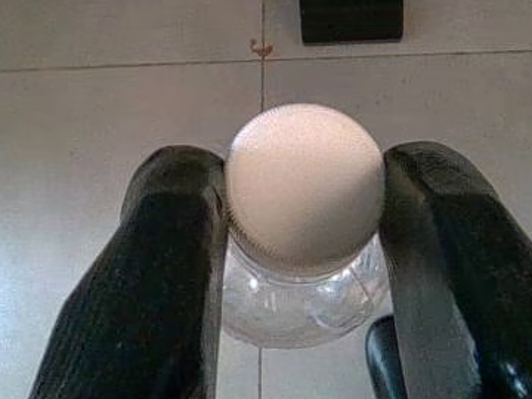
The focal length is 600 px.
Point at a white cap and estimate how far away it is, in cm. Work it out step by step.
Location: (305, 170)
Edges: (304, 104), (304, 277)
Size in pixels = 277 − 104 = 173 px
Real size ≈ 2.7 cm
Distance from the camera = focal length × real size ÷ size in pixels = 600 × 2.7 ÷ 173 = 9.4 cm
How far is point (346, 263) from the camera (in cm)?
9.2
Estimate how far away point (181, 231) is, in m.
0.071
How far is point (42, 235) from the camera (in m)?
0.704
